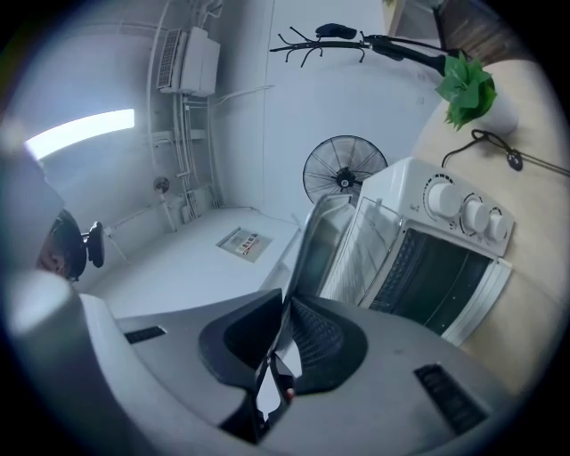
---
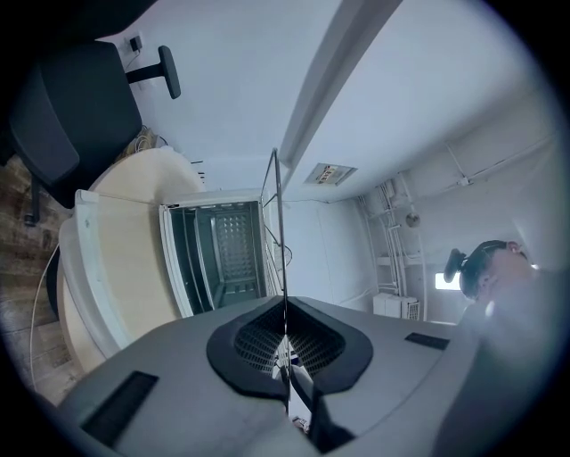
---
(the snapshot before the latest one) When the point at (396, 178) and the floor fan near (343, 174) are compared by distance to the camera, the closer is the point at (396, 178).
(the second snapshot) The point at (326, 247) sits 2.12 metres from the camera.
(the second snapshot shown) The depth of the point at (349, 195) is 2.24 metres.
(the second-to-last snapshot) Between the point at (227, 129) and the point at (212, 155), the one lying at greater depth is the point at (212, 155).
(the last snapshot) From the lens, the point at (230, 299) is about 0.44 metres away.
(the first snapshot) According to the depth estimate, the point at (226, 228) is 1.80 metres from the camera.
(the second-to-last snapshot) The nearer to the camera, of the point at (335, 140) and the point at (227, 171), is the point at (335, 140).
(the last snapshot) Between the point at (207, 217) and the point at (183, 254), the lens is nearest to the point at (183, 254).
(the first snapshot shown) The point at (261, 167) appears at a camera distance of 1.81 metres.
